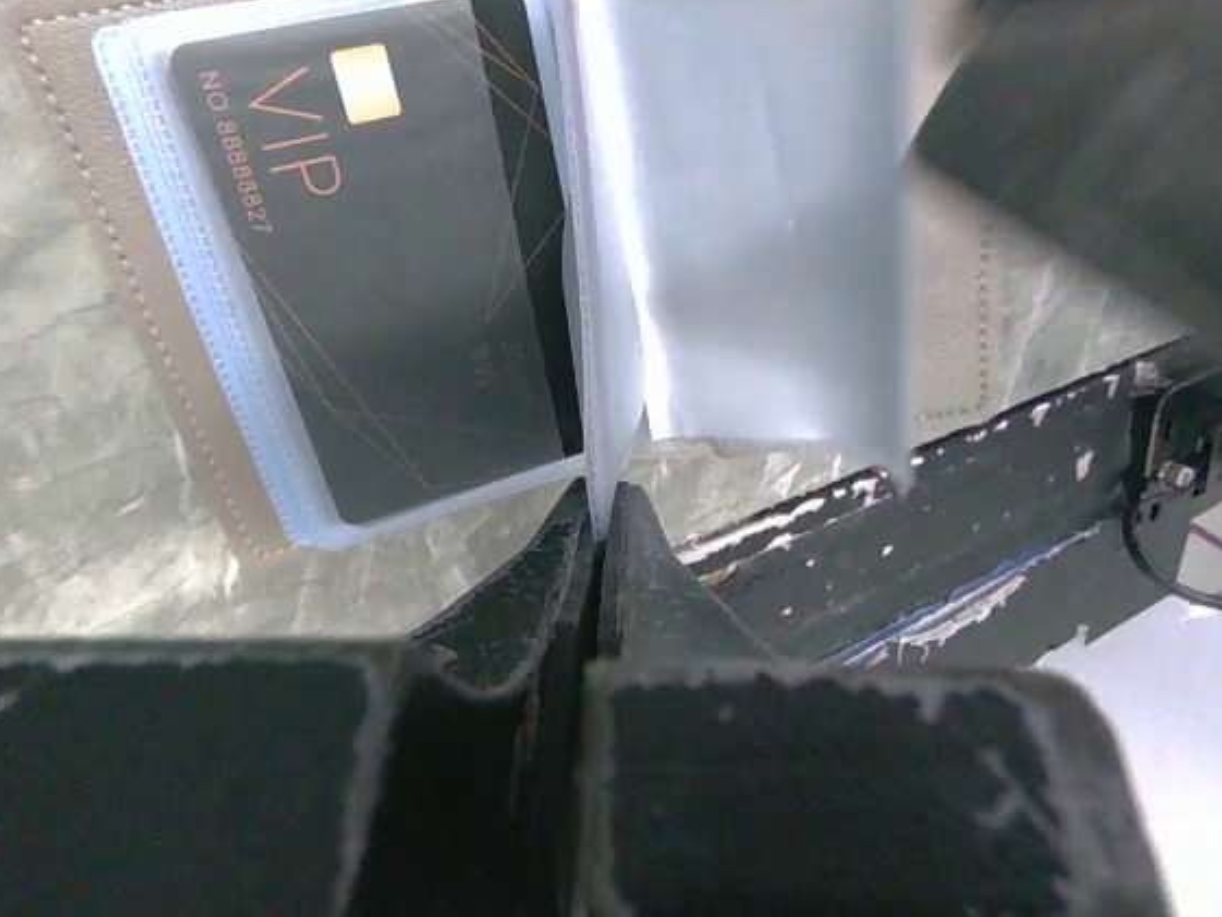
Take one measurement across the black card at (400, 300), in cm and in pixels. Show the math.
True span: about 9.6 cm
Edge pixels: (344, 17), (440, 498)
Span in the image = sqrt((440 - 344)^2 + (498 - 17)^2) = 490 px
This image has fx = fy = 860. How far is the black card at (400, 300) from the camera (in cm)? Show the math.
Distance from the camera = focal length * true span / span in the image = 860 * 9.6 / 490 = 16.8 cm
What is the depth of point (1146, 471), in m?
0.33
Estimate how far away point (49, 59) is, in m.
0.13
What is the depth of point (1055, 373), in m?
0.29
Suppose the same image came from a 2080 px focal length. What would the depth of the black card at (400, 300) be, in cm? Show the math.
Distance from the camera = focal length * true span / span in the image = 2080 * 9.6 / 490 = 40.8 cm
